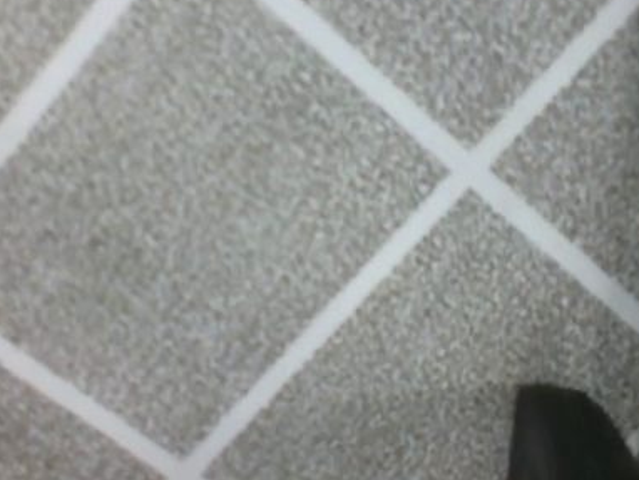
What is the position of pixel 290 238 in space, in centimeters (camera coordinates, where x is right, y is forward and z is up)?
(-0.3, 11.8, 0.0)

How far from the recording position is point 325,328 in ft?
0.402

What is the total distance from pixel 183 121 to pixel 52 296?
2.6 cm

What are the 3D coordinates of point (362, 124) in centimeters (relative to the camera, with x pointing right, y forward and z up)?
(0.5, 11.5, 1.3)

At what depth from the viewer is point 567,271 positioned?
123 mm

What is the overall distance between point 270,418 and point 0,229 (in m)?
0.040

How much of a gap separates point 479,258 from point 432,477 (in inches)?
1.19

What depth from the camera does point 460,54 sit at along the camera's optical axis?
0.372 feet

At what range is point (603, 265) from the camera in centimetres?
12.3

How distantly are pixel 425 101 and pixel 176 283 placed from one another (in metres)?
0.036

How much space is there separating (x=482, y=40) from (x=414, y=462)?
0.175 feet

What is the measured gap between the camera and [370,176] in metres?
0.117

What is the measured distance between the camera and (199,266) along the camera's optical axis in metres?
0.118

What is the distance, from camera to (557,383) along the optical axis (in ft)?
0.420

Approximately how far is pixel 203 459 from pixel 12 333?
2.8cm

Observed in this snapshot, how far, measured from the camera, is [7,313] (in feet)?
0.386

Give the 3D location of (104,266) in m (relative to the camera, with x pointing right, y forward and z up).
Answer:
(-0.025, 0.117, -0.003)

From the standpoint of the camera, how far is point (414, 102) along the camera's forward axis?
11.5cm
